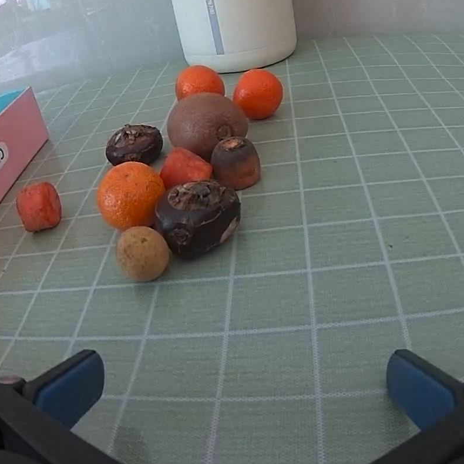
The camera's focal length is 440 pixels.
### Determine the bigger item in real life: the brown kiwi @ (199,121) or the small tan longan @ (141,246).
The brown kiwi

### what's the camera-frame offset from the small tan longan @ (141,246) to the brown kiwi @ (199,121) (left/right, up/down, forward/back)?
0.8 in to the right, 3.2 in up, 2.7 in forward

